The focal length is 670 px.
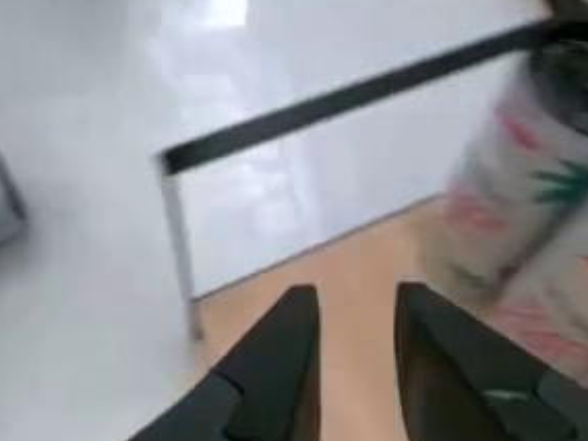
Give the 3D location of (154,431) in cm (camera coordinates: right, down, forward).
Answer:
(-1.3, 2.0, 6.2)

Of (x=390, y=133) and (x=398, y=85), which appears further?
(x=390, y=133)

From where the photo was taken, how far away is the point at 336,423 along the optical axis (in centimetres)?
33.0

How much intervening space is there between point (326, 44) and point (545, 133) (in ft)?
0.943

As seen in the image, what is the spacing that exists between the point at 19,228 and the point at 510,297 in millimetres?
272

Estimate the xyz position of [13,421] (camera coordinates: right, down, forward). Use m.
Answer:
(-0.151, 0.108, 0.362)

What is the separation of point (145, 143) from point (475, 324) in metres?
0.387

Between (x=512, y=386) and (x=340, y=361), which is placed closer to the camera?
(x=512, y=386)

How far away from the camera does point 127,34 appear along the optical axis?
493mm

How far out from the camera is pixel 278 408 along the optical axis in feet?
0.216

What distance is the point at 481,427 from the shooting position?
2.78 inches

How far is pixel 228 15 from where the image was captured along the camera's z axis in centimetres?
51.0

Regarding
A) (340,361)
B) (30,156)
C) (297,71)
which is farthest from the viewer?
(297,71)

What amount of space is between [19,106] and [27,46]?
0.175ft

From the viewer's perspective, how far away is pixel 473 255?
0.326 m

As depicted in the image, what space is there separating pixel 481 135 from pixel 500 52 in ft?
0.113

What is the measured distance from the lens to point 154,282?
15.93 inches

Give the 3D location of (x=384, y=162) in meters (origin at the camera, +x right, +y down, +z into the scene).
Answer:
(0.061, -0.039, 0.459)

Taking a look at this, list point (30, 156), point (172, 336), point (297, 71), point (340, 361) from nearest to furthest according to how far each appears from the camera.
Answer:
1. point (340, 361)
2. point (172, 336)
3. point (30, 156)
4. point (297, 71)

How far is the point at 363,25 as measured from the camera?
0.515 m

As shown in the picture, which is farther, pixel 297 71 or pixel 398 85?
pixel 297 71

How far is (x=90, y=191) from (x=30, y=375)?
120 mm

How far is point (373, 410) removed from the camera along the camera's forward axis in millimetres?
335
